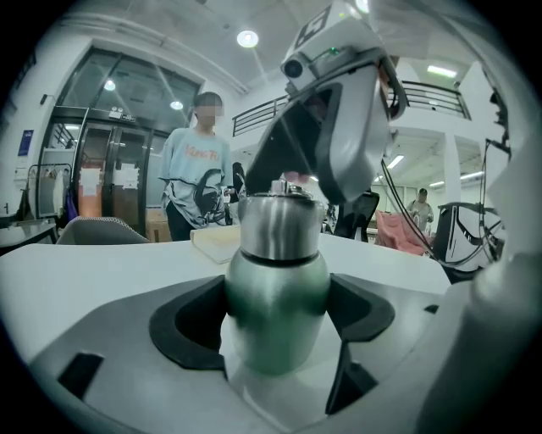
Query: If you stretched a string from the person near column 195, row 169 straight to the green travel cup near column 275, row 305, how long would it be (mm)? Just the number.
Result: 804
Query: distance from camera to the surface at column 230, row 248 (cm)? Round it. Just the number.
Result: 27
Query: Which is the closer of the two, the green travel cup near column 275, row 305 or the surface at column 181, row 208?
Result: green travel cup near column 275, row 305
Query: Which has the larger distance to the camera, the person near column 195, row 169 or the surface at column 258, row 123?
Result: surface at column 258, row 123
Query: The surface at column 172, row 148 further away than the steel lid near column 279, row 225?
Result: Yes.
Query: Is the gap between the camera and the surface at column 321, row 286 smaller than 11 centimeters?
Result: Yes.
